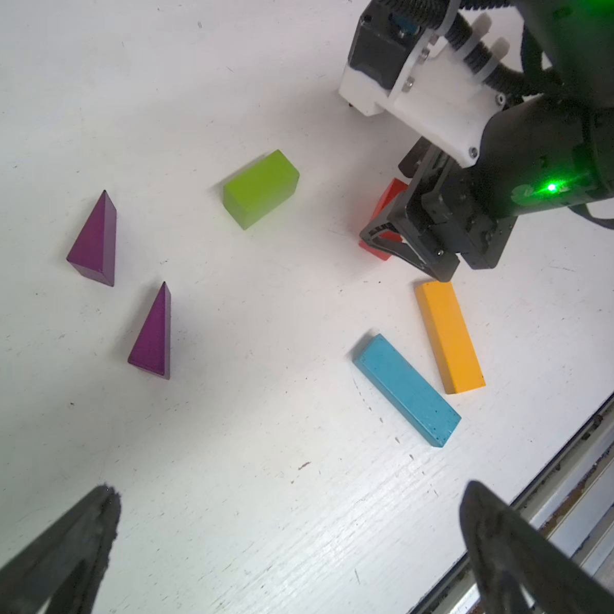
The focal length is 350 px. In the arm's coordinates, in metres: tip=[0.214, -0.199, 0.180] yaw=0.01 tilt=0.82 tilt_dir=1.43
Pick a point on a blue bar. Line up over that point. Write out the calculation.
Blue bar: pixel (380, 362)
Spot straight below the gripper: (254, 461)
Offset right in the picture ~ 0.097 m
Offset up in the picture ~ 0.068 m
Picture right, in the arm's axes = (cos(yaw), sin(yaw)) = (cos(0.01), sin(0.01)) = (1.000, 0.010)
Picture up, in the arm's axes = (-sin(yaw), cos(yaw)) = (-0.010, 1.000)
Move = offset right * picture right + offset up * picture up = 0.097 * (1.000, 0.010) + 0.068 * (-0.010, 1.000) = (0.096, 0.069) m
Target = tip + move = (0.214, -0.199) + (0.096, 0.069) = (0.310, -0.130) m
Distance to move = sqrt(0.096**2 + 0.069**2) = 0.118 m
Already lined up (within 0.02 m)? 0.118 >= 0.02, so no
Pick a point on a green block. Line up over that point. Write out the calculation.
Green block: pixel (263, 186)
Spot straight below the gripper: (254, 461)
Offset right in the picture ~ -0.001 m
Offset up in the picture ~ 0.198 m
Picture right, in the arm's axes = (cos(yaw), sin(yaw)) = (cos(0.01), sin(0.01)) = (1.000, 0.010)
Picture up, in the arm's axes = (-sin(yaw), cos(yaw)) = (-0.010, 1.000)
Move = offset right * picture right + offset up * picture up = -0.001 * (1.000, 0.010) + 0.198 * (-0.010, 1.000) = (-0.003, 0.198) m
Target = tip + move = (0.214, -0.199) + (-0.003, 0.198) = (0.211, -0.001) m
Distance to move = sqrt((-0.003)**2 + 0.198**2) = 0.198 m
Already lined up (within 0.02 m)? 0.198 >= 0.02, so no
